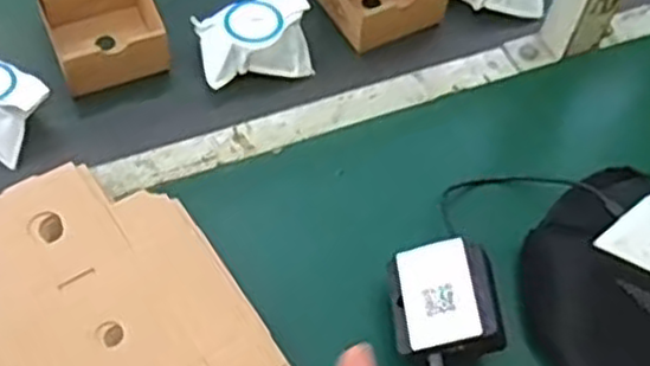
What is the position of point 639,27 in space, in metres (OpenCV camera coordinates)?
(0.308, -0.153, 0.857)

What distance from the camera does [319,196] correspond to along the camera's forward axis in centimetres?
74.4

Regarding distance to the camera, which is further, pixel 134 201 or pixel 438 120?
pixel 438 120

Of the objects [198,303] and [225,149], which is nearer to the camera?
[198,303]

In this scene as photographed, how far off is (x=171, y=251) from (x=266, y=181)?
12.5 cm

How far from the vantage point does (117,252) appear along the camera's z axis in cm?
62.9

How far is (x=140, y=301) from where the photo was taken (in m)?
0.61

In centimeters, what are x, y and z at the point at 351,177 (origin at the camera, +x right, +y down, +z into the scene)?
(2.2, -0.5, 76.2)

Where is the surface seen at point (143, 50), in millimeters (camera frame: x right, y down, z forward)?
(-166, -121, 757)

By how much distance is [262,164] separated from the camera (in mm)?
726

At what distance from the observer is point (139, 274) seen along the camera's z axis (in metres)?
0.62

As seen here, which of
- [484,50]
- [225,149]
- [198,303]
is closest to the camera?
[198,303]

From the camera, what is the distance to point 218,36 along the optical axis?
77.0cm

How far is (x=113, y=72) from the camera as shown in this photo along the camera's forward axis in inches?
29.65

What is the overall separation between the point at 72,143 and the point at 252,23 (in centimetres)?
20.0

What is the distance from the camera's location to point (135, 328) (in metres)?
0.60

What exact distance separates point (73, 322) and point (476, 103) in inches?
16.54

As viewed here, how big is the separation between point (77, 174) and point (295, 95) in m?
0.23

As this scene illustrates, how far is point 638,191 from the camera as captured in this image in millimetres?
694

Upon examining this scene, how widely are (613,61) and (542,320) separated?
1.058ft

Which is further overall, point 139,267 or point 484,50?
point 484,50

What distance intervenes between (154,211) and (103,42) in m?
0.23

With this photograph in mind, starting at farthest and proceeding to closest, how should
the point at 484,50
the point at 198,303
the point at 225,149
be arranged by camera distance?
the point at 484,50 → the point at 225,149 → the point at 198,303
